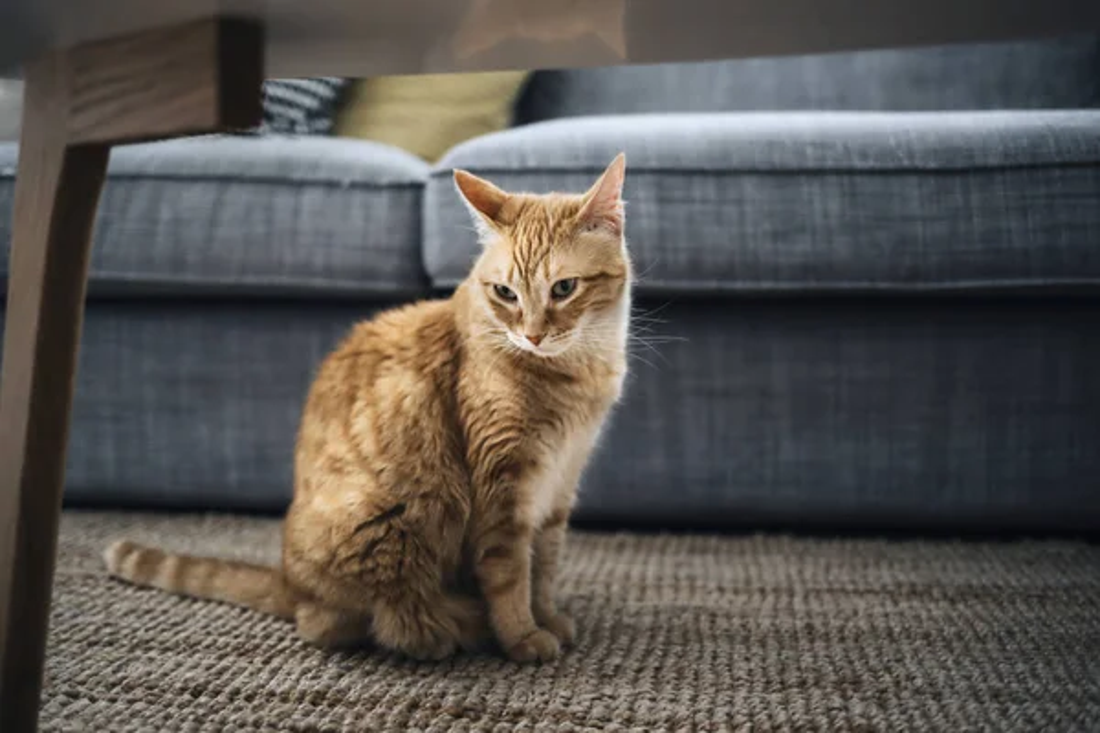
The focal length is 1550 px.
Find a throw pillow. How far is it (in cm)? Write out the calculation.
Position in the image: (429, 109)
Opposite edges: (336, 121), (517, 96)
Apparent size = √((517 − 336)² + (121 − 96)²) = 183 px
Actual size ≈ 36.0 cm
Distance from the camera = focal length × actual size ÷ apparent size = 1550 × 36.0 ÷ 183 = 304.9 cm
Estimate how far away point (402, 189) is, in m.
2.483
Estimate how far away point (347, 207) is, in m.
2.472
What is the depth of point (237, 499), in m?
2.593
